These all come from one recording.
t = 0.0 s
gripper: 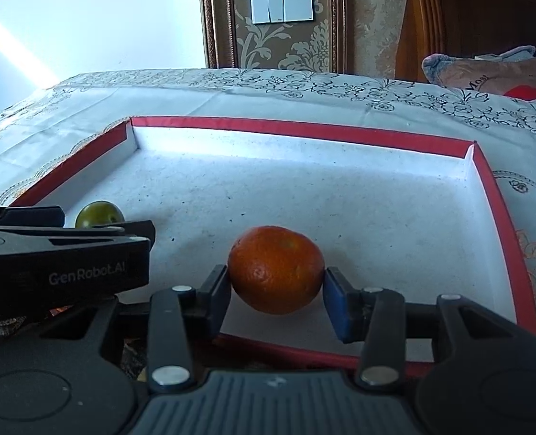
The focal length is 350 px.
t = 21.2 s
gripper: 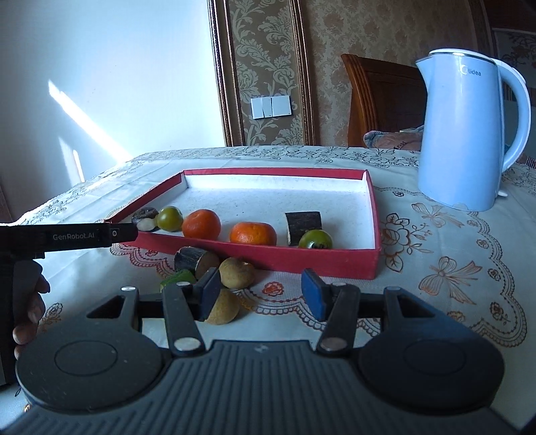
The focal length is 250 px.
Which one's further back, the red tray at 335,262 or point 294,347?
the red tray at 335,262

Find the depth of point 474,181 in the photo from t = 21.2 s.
25.6cm

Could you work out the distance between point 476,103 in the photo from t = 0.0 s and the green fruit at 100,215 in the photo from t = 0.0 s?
49.1cm

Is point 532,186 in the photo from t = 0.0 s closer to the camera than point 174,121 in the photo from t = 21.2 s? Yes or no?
yes

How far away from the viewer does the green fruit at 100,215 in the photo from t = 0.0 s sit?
20.8cm

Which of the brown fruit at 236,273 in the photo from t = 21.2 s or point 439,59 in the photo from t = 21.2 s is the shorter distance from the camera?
the brown fruit at 236,273 in the photo from t = 21.2 s

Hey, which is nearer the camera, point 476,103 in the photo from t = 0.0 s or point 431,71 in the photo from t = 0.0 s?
point 476,103 in the photo from t = 0.0 s

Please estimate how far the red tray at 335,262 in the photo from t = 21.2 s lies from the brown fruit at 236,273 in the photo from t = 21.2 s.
8.3cm

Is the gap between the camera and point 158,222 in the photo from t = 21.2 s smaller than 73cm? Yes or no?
yes

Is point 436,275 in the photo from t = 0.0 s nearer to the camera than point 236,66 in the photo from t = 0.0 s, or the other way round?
point 436,275 in the photo from t = 0.0 s

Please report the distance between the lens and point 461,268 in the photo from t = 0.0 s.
18.8cm

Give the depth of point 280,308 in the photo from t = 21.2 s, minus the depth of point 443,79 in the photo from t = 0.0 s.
-68.2cm

